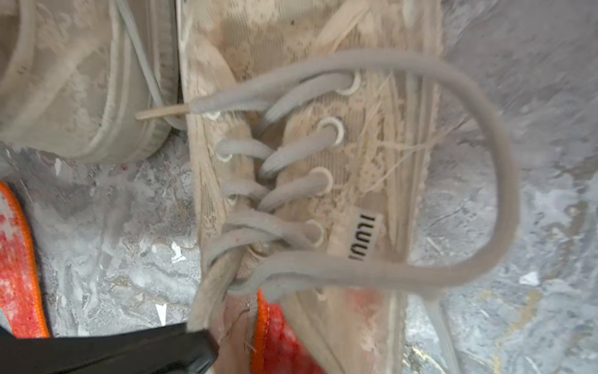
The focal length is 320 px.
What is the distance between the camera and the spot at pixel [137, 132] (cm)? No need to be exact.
16 cm

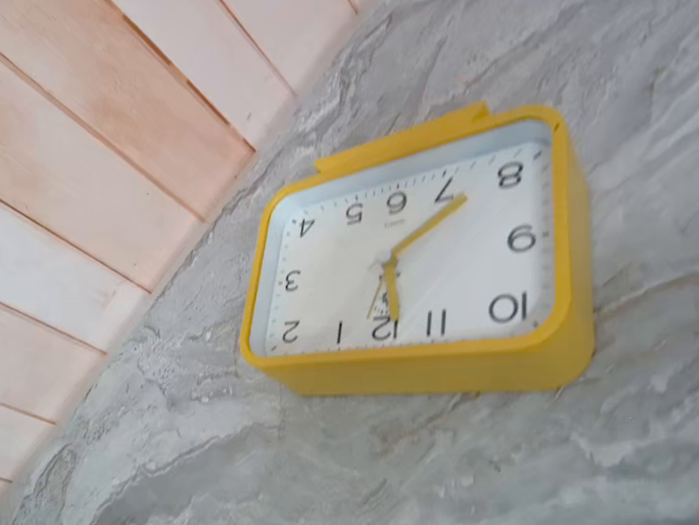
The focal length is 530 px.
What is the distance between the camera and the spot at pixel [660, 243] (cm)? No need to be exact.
23 cm

